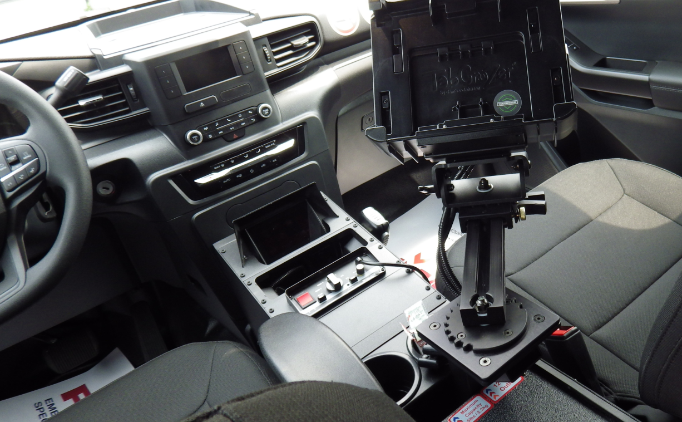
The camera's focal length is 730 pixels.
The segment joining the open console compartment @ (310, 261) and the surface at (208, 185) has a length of 0.22 m.
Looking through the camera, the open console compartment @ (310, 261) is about 1.24 m away.
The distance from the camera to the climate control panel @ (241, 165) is 1.27 m.
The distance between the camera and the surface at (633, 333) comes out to 1.00 m.
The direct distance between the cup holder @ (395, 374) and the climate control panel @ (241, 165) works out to 0.47 m.
